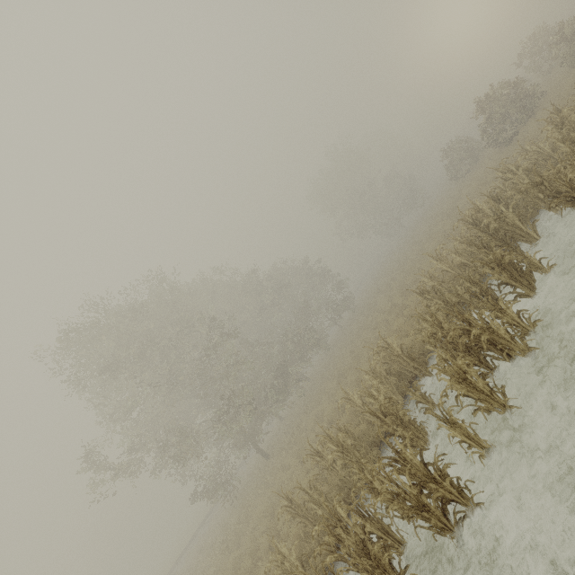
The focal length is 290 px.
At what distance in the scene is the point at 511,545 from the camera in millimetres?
4328

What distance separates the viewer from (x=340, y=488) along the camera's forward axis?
855 cm

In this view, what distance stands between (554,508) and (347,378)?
12.5 m

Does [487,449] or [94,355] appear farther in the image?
[94,355]

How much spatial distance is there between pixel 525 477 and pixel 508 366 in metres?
2.59

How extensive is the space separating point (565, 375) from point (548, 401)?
1.94 feet

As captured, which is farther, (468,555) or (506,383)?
(506,383)

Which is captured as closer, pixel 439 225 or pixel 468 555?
pixel 468 555

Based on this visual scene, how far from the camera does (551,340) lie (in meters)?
6.11

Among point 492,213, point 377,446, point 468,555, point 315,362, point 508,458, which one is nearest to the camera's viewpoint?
point 468,555

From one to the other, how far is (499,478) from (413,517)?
5.75ft

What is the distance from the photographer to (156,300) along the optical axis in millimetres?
22109

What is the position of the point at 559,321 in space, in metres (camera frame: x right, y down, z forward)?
(5.91, 0.73, 6.25)

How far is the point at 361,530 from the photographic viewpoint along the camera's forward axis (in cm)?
560

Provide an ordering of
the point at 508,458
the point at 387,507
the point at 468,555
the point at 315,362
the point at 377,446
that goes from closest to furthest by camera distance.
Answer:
the point at 468,555 < the point at 508,458 < the point at 387,507 < the point at 377,446 < the point at 315,362

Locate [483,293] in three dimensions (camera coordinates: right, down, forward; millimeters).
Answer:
(5543, 165, 8117)

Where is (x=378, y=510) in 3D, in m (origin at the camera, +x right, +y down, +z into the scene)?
(2.26, 5.54, 7.13)

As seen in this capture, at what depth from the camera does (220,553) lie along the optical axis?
1470cm

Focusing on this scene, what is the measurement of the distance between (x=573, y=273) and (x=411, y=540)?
6989mm

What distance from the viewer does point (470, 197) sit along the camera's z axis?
59.0 ft
